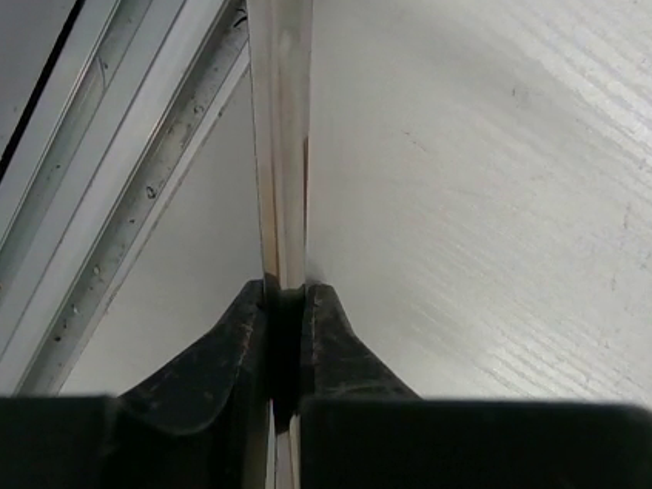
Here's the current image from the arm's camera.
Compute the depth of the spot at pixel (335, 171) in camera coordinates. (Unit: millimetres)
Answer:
143mm, roughly.
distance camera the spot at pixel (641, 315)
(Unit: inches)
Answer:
I'd estimate 5.6in.
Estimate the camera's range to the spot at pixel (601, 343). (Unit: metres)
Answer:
The depth is 0.145m.
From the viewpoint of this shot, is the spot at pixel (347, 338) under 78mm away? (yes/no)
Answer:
no
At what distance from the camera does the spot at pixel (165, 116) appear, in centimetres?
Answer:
Around 16.5cm.
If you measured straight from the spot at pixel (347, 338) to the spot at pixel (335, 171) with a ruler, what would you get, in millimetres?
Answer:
I get 50mm.
